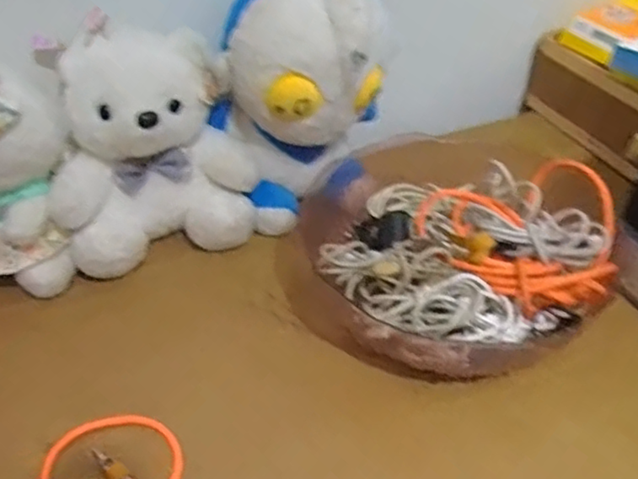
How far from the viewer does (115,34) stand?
1.717ft

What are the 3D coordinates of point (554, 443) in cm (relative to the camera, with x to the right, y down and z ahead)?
(17.0, 14.8, 46.0)

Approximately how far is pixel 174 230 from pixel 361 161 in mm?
195

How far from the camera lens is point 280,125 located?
540 millimetres

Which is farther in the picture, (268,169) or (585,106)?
(585,106)

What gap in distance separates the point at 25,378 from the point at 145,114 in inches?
9.25

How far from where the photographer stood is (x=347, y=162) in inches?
24.17

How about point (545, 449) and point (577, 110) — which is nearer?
point (545, 449)

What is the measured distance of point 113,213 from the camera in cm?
54.1

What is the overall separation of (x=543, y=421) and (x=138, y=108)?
0.40 m

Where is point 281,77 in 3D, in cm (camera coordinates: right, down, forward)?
(-3.1, -13.2, 50.4)

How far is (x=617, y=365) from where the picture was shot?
51.5 cm

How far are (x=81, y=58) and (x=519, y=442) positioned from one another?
1.480ft

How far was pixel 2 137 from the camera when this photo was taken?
0.45m

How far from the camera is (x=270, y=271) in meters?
0.60

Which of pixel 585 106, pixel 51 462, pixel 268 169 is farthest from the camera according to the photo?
pixel 585 106

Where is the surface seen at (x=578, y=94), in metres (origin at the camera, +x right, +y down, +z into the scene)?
(0.289, -0.163, 0.710)

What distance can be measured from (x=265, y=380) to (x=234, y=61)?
0.875 ft

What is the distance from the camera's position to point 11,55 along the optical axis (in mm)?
567

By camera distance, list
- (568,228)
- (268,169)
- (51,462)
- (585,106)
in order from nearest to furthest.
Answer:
(51,462) → (568,228) → (268,169) → (585,106)

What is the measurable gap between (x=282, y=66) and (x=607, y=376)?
363 millimetres

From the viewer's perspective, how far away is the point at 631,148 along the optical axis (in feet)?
1.68

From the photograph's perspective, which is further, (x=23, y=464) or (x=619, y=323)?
(x=619, y=323)
